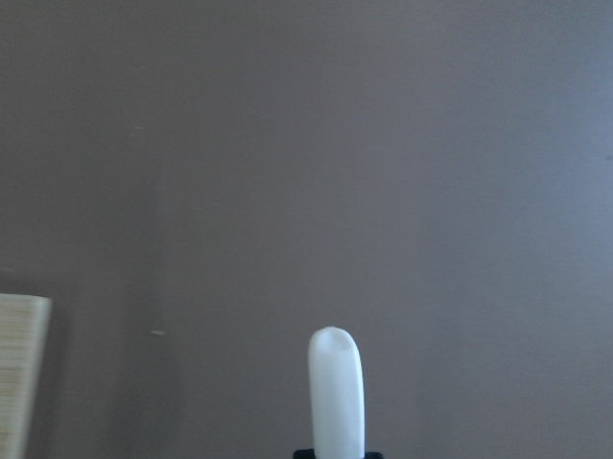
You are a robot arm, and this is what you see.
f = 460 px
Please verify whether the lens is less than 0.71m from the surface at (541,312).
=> Yes.
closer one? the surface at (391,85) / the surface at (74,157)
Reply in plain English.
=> The surface at (74,157) is the nearer one.
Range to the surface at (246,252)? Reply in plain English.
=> Approximately 0.261m.
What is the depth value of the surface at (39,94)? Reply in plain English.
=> The camera is 0.238m from the surface at (39,94).
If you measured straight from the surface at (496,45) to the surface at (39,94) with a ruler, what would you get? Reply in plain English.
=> 0.275m
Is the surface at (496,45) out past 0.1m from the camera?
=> Yes.
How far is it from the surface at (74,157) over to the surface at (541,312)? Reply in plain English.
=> Just about 0.300m.
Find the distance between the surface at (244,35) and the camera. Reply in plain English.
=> It's 0.264m away.
